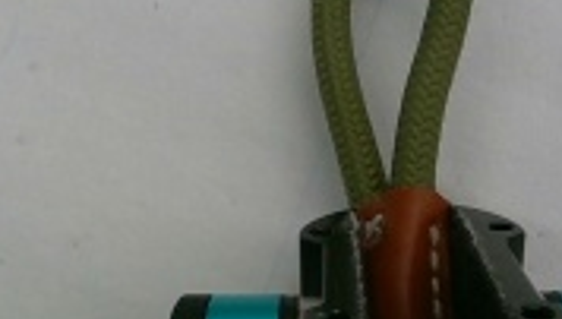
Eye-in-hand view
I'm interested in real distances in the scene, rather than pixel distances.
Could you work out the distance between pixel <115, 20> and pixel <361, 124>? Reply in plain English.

Just about 6.7 cm.

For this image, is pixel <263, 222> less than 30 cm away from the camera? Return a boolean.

True

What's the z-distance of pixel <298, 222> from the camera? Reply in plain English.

Pixel <298, 222> sits about 12.9 cm away.

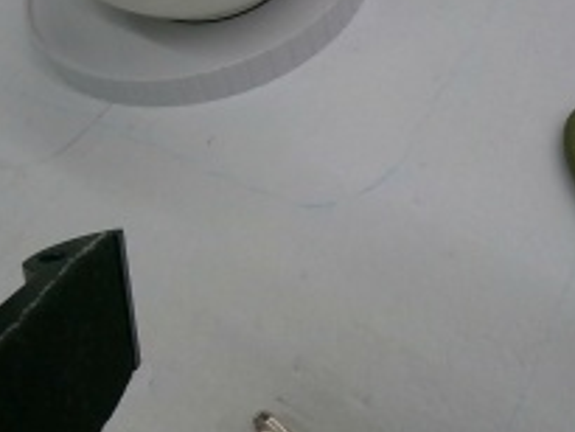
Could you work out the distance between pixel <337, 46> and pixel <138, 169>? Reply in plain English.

Just about 10.1 cm.

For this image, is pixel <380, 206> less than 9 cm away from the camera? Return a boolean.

False

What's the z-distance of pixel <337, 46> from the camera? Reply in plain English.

Pixel <337, 46> sits about 26.9 cm away.

